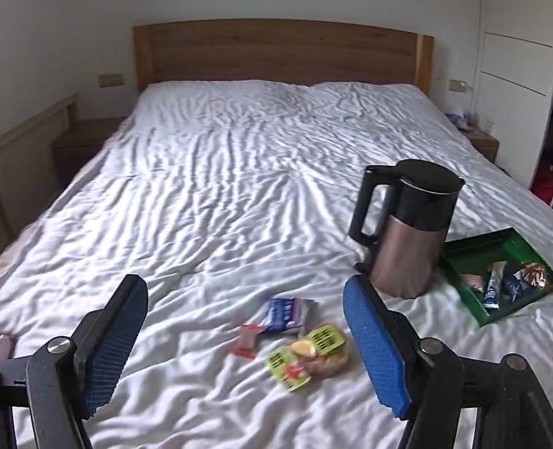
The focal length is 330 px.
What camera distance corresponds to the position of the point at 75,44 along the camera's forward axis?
152.1cm

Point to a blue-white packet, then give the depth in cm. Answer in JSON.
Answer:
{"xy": [286, 314], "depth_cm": 51.0}

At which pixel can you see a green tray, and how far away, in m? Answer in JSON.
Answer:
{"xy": [487, 245], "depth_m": 0.713}

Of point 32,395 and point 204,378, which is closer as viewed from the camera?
point 32,395

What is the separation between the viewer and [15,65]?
1042 millimetres

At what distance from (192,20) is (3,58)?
1081 mm

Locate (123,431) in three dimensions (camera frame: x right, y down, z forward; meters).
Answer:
(-0.190, 0.280, 0.331)

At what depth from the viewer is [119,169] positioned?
93.1 centimetres

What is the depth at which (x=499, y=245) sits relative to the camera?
2.346 feet

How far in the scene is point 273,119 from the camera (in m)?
1.382

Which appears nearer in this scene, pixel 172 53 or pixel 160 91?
pixel 160 91

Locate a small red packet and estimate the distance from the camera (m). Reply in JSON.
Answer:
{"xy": [248, 341], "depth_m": 0.483}

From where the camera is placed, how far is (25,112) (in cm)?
120.9

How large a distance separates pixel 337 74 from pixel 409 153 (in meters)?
0.889

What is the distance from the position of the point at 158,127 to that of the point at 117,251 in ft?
2.578

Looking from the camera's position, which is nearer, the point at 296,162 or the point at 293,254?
the point at 293,254

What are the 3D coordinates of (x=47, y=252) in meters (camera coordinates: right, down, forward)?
(-0.491, 0.072, 0.578)

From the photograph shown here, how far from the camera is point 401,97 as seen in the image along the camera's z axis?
1.608 metres

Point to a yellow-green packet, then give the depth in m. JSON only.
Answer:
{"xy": [308, 359], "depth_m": 0.438}

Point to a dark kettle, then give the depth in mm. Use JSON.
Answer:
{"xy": [406, 229], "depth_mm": 540}

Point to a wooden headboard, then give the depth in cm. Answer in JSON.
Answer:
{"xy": [284, 51], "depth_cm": 168.3}

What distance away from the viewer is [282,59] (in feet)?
5.605

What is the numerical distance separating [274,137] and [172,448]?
1.093 metres
